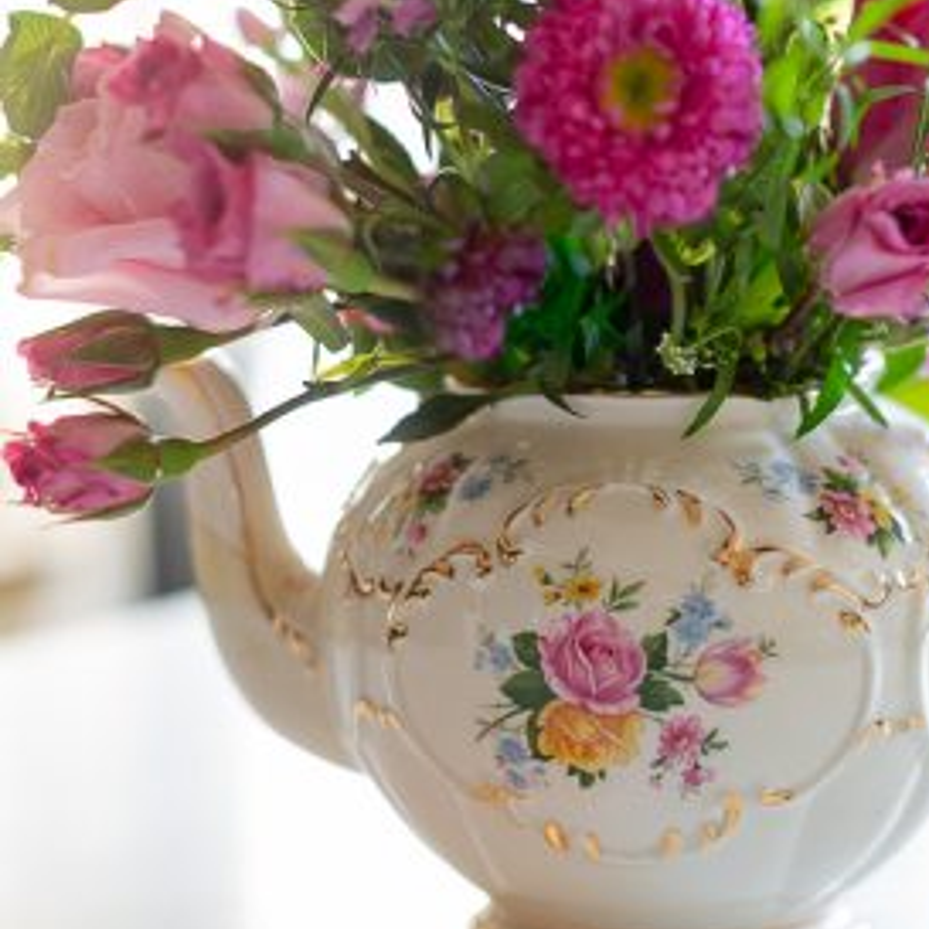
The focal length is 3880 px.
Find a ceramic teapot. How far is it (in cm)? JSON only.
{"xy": [661, 651], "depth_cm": 86.6}
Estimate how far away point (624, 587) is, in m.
0.87
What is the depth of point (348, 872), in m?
1.04
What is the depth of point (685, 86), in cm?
79.9
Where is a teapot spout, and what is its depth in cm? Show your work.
Position in the image: (253, 566)
Edges: (188, 365), (314, 753)
Size in the image = sqrt((314 - 188)^2 + (753 - 365)^2) = 408 px
True size ≈ 10.1 cm
Distance = focal length * true size / size in the image = 3880 * 10.1 / 408 = 96.0 cm
